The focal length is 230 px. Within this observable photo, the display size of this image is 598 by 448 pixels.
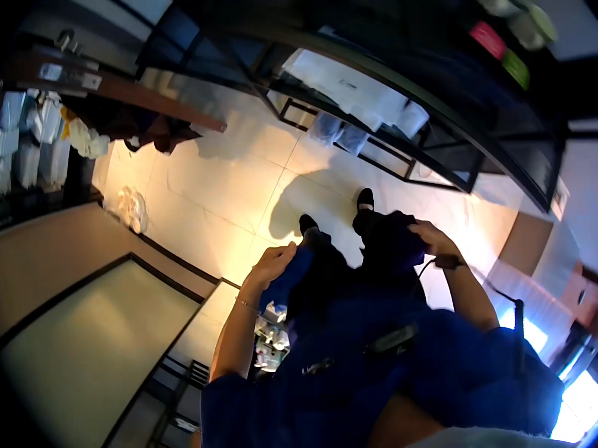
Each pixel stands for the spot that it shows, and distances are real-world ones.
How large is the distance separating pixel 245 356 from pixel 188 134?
88.2 centimetres

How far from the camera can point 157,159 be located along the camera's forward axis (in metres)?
1.142

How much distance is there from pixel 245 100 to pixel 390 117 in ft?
2.794

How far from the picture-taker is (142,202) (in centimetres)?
116.1

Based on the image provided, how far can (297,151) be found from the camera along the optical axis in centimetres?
109.5

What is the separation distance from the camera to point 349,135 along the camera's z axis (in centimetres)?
102.3

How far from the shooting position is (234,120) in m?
1.088

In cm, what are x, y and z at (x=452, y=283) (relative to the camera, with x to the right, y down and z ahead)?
(31.6, 12.8, 39.0)

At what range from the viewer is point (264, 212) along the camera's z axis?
118.1cm

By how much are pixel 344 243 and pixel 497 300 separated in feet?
4.230

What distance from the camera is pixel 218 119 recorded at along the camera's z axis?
3.559 feet

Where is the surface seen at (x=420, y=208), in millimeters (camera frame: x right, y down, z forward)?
(654, -81, 1111)

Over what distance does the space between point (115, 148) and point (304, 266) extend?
1.507m

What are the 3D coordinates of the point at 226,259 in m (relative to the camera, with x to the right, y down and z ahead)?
(-0.412, 0.202, 1.253)

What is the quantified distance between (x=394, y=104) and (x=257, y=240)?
37.41 inches

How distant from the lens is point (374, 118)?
0.517 metres

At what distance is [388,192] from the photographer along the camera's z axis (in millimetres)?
1105

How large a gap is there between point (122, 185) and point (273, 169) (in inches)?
42.70
